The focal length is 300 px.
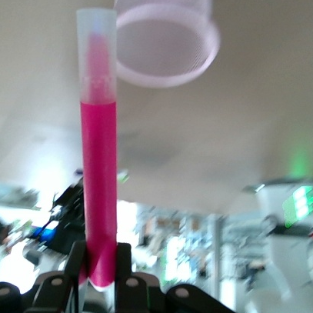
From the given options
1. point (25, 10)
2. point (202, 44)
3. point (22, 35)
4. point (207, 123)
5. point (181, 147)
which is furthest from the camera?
point (181, 147)

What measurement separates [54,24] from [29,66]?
0.109 m

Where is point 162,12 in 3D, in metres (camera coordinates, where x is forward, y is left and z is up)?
(0.206, -0.004, 0.100)

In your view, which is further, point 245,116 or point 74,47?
point 245,116

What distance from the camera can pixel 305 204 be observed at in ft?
2.961

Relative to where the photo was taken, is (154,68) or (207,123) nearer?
(154,68)

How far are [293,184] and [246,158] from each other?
26.6 cm

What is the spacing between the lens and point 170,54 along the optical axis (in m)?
0.265

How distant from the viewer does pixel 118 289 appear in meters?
0.114

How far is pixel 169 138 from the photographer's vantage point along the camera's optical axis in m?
0.644

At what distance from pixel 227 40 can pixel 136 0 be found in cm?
17.8

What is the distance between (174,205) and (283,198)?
55.4 cm

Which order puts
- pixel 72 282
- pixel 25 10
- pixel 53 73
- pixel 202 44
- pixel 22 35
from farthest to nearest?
pixel 53 73
pixel 22 35
pixel 25 10
pixel 202 44
pixel 72 282

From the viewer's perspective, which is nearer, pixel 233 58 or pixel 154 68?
pixel 154 68

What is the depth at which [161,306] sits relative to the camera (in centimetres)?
11.1

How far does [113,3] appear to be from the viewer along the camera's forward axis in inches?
12.12

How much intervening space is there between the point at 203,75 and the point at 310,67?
131mm

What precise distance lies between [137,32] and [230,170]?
0.625 m

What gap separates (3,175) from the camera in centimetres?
110.3

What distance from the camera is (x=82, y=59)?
0.364ft

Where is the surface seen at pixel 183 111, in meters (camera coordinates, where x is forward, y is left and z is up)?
(0.524, -0.045, 0.079)

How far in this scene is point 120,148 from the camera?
2.370 ft

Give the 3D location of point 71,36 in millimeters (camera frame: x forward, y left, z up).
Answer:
(358, 106, 149)
